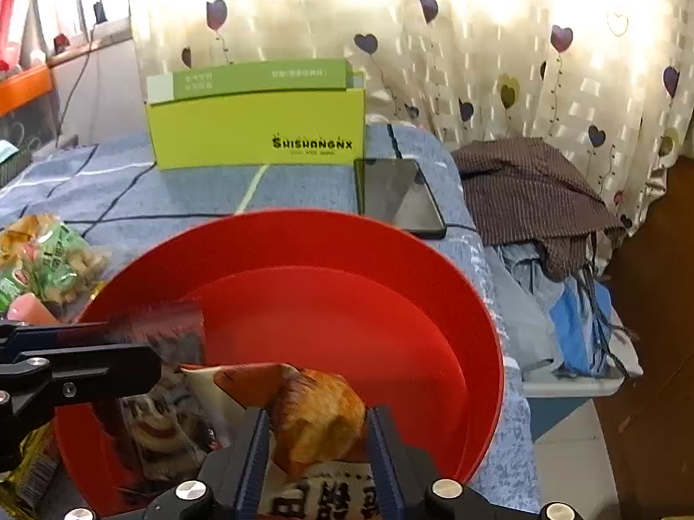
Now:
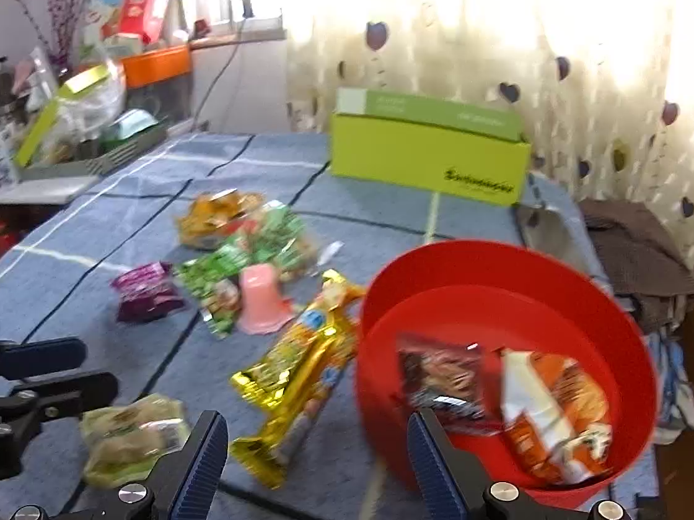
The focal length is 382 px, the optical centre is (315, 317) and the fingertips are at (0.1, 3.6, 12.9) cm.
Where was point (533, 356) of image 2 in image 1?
[225, 370]
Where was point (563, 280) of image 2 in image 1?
[377, 241]
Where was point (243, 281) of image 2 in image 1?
[10, 315]
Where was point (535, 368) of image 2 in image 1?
[226, 385]
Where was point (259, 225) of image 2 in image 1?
[40, 248]
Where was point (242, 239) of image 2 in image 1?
[21, 268]
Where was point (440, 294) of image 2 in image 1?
[220, 286]
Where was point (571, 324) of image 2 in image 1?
[397, 295]
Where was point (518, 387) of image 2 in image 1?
[220, 412]
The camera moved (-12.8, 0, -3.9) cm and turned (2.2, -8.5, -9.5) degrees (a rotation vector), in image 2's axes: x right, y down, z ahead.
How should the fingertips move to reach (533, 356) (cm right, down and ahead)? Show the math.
In image 1: (225, 370)
Lens distortion: too large to triangulate
Depth ≈ 17.6 cm
Right of the camera ≈ 11.4 cm
Down from the camera ≈ 2.1 cm
Offset = (right, down, depth) - fingertips = (11.4, 2.1, 17.6) - (0.1, 3.6, 12.9) = (11.3, -1.5, 4.7) cm
Between the fingers? no
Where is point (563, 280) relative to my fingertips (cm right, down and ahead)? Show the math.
In image 1: (377, 241)
Lens distortion: too large to triangulate
Depth ≈ 26.6 cm
Right of the camera ≈ 20.5 cm
Down from the camera ≈ -3.1 cm
Offset = (right, down, depth) - fingertips = (20.5, -3.1, 26.6) - (0.1, 3.6, 12.9) = (20.4, -6.7, 13.7) cm
Between the fingers? no
